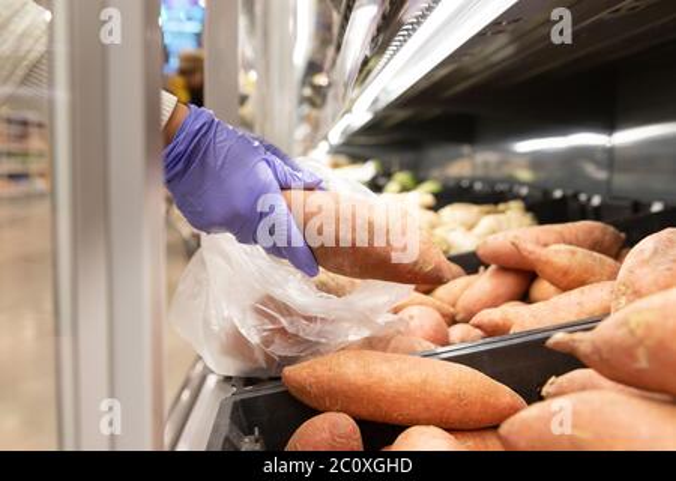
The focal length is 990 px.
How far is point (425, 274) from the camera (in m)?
0.85
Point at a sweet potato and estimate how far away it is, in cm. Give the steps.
Position in the image: (400, 390)
Edges: (283, 375), (523, 405)
Size in the image = sqrt((523 - 283)^2 + (405 - 375)^2) = 242 px
Real size: about 18.8 cm
Distance from the camera = focal length * real size / size in the image = 990 * 18.8 / 242 = 76.9 cm
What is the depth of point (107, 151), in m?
0.58
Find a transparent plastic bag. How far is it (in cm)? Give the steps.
Position in the image: (272, 305)
Edges: (170, 314), (410, 290)
Size in the image = sqrt((410 - 170)^2 + (314 - 290)^2) = 241 px
Real size: about 23.0 cm
Distance from the camera = focal length * real size / size in the image = 990 * 23.0 / 241 = 94.5 cm
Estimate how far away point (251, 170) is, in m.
0.85
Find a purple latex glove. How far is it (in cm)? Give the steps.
Position in the image: (236, 185)
Edges: (176, 134), (317, 266)
Size in the image = sqrt((317 - 176)^2 + (266 - 134)^2) = 193 px
Real size: about 16.8 cm
Distance from the camera = focal length * real size / size in the image = 990 * 16.8 / 193 = 86.2 cm
